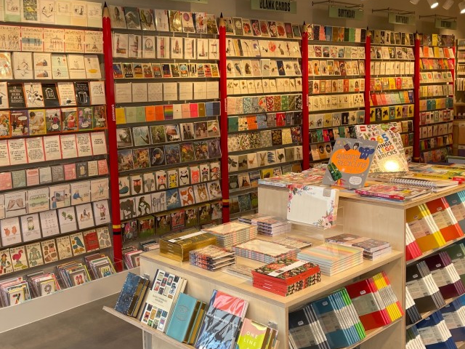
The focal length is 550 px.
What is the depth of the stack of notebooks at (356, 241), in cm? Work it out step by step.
Endpoints: (326, 238), (390, 252)
Actual span: about 35.1 cm
Span in pixels = sqrt((390 - 326)^2 + (252 - 238)^2) = 66 px
Depth = focal length * actual span / span in pixels = 550 * 35.1 / 66 = 292.5 cm
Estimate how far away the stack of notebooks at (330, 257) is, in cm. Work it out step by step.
Endpoints: (297, 254), (363, 261)
Actual span: about 33.3 cm
Span in pixels = sqrt((363 - 297)^2 + (261 - 254)^2) = 66 px
Depth = focal length * actual span / span in pixels = 550 * 33.3 / 66 = 277.5 cm
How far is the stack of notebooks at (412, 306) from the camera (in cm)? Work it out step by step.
Endpoints: (405, 286), (410, 325)
Actual span: about 22.0 cm
Span in pixels = sqrt((410 - 405)^2 + (325 - 286)^2) = 39 px
Depth = focal length * actual span / span in pixels = 550 * 22.0 / 39 = 310.3 cm
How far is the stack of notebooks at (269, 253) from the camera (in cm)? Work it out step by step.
Endpoints: (239, 244), (294, 258)
Actual span: about 29.7 cm
Span in pixels = sqrt((294 - 239)^2 + (258 - 244)^2) = 57 px
Depth = focal length * actual span / span in pixels = 550 * 29.7 / 57 = 286.6 cm
